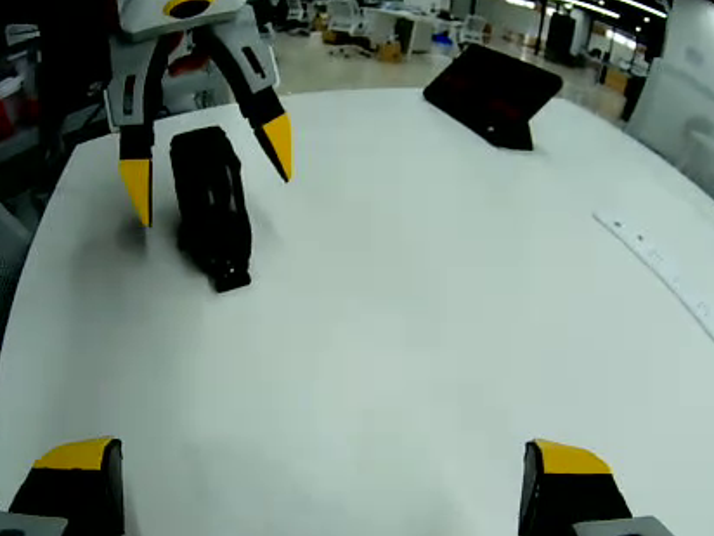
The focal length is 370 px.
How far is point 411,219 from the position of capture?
0.31 metres

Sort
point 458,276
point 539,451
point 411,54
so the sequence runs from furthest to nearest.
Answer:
point 411,54, point 458,276, point 539,451

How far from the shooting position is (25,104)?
72.3cm

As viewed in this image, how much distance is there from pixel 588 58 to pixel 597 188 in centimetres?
595.8

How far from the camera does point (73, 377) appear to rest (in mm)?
169

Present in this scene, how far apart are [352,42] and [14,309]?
4.85 meters

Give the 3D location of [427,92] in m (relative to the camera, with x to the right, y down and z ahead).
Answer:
(0.130, -0.309, 0.592)

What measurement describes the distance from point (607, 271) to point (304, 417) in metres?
0.29

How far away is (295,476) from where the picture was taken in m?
0.15

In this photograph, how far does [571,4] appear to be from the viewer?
3955mm

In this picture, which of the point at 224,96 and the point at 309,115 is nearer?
the point at 309,115

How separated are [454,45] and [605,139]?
446.4cm

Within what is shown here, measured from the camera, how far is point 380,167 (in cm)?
37.4

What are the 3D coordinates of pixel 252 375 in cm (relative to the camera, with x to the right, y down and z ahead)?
(-5.7, 6.0, 19.1)

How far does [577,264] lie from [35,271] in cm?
47.7

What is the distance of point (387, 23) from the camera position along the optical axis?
3735mm

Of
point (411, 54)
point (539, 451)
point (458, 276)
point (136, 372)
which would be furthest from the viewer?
point (411, 54)

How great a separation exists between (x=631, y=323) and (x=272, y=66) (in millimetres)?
342

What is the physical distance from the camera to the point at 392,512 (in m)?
0.14

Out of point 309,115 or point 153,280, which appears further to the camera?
point 309,115

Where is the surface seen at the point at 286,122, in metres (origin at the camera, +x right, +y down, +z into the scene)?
(-0.048, -0.103, 0.241)

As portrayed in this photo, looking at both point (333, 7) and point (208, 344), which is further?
point (333, 7)

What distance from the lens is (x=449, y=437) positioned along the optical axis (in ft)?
0.57
